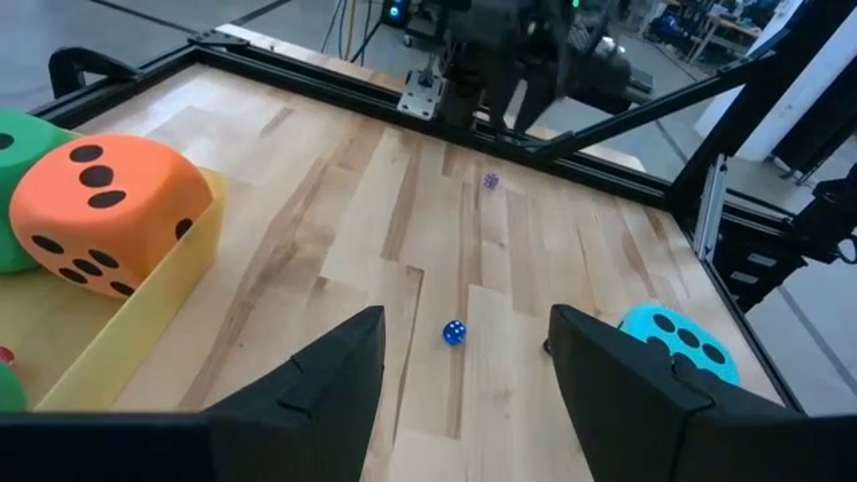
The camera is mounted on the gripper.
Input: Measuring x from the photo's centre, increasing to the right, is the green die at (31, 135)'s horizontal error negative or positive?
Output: negative
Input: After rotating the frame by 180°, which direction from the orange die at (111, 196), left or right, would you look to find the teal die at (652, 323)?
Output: left
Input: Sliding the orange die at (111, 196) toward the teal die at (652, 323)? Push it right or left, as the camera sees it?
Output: right
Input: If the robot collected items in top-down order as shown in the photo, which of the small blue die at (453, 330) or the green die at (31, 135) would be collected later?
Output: the small blue die
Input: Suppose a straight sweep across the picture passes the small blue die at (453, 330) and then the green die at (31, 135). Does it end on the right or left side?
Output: left
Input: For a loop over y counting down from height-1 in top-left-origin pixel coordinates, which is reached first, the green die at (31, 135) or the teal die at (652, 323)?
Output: the teal die
